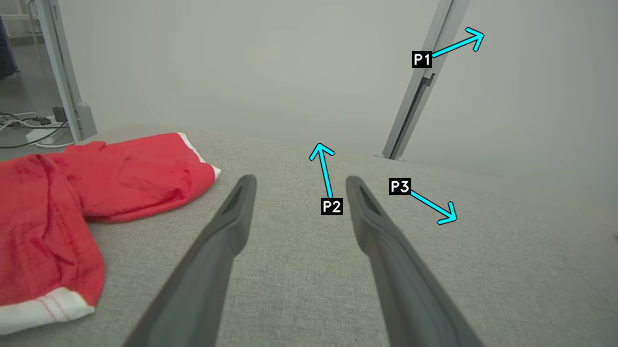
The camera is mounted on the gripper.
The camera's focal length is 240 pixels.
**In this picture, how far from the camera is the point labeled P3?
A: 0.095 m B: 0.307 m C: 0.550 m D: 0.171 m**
B

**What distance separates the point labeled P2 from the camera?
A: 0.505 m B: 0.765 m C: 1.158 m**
B

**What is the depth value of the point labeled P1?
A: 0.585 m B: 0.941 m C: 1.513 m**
A

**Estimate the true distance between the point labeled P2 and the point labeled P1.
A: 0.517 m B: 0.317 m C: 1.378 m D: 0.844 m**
A

